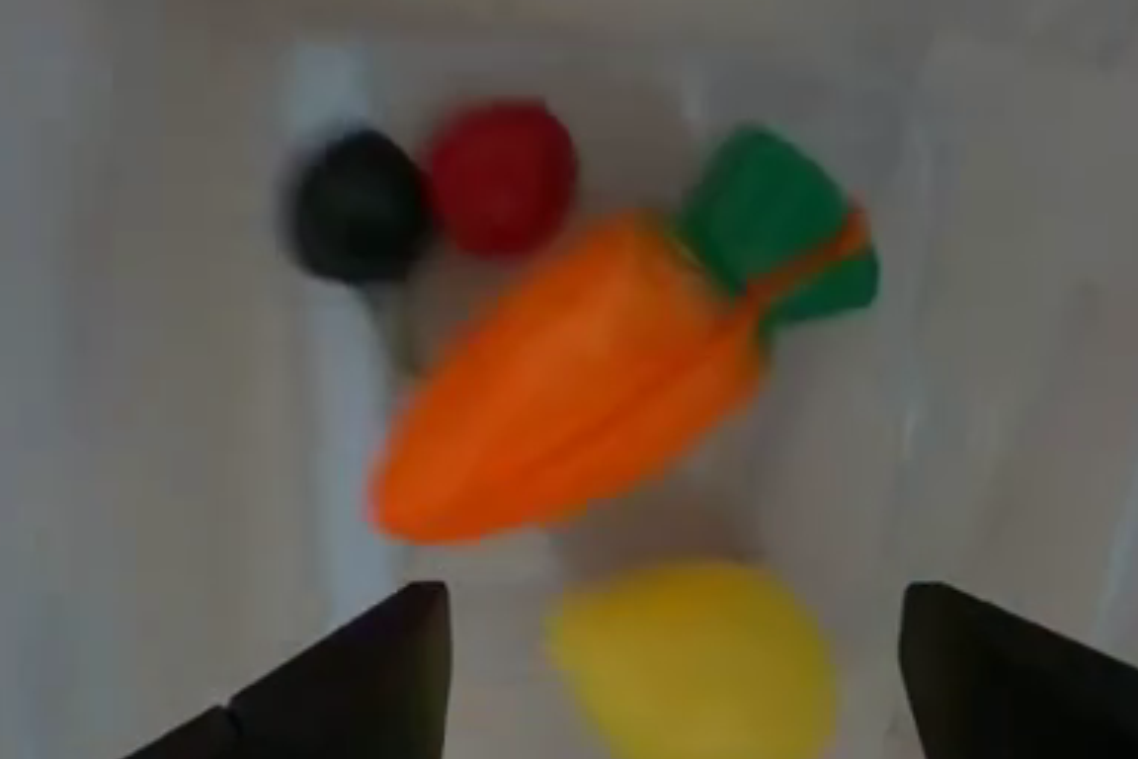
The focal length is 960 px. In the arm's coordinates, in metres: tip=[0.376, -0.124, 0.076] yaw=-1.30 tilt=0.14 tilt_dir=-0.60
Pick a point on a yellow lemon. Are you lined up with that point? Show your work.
Yellow lemon: pixel (689, 650)
Spot straight below the gripper: (626, 514)
Gap right in the image ≈ 0.010 m
Gap up in the image ≈ -0.024 m
Image right, in the arm's axes = (cos(yaw), sin(yaw)) = (cos(-1.30), sin(-1.30)) = (0.267, -0.964)
Image up, in the arm's axes = (-sin(yaw), cos(yaw)) = (0.964, 0.267)
Move = gap right · image right + gap up · image up = 0.010 · (0.267, -0.964) + (-0.024) · (0.964, 0.267) = (-0.020, -0.016) m
New position = tip + move = (0.376, -0.124) + (-0.020, -0.016) = (0.356, -0.140) m
Distance to move = √((-0.020)² + (-0.016)²) = 0.026 m
Lined up (within 0.02 m)? 0.026 ≥ 0.02, so no
